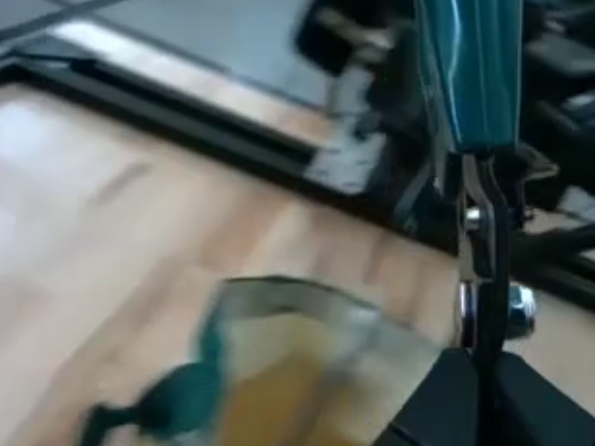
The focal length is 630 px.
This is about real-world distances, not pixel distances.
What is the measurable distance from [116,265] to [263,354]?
8.81 inches

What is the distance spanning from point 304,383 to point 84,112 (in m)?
0.42

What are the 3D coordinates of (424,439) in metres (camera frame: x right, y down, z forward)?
(0.014, 0.025, 0.069)

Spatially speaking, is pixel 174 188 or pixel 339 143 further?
pixel 339 143

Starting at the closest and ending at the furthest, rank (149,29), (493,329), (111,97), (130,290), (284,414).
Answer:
(493,329) < (284,414) < (130,290) < (111,97) < (149,29)

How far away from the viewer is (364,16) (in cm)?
38.5

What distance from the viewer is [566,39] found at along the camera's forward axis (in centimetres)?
91.1

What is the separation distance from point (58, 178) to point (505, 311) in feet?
1.60

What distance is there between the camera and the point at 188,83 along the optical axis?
71.4 centimetres

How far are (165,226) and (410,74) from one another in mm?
244

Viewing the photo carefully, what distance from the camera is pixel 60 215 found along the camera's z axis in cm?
49.4

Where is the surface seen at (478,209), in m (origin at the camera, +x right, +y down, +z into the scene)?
(0.029, -0.002, 0.099)

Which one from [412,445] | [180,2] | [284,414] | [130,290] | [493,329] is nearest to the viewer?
[412,445]

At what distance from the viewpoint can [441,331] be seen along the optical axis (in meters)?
0.50

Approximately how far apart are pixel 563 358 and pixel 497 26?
475 mm

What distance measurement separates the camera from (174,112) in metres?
0.65

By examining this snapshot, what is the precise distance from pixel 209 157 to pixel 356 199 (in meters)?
0.14

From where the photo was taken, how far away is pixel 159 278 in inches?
18.33

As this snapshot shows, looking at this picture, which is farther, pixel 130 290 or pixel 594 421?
pixel 130 290

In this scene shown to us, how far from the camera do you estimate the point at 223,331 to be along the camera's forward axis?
0.24 m

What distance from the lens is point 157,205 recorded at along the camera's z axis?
537 millimetres

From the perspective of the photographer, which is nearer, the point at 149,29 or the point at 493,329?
the point at 493,329

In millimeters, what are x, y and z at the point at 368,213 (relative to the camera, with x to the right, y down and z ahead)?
(69, -9, 603)
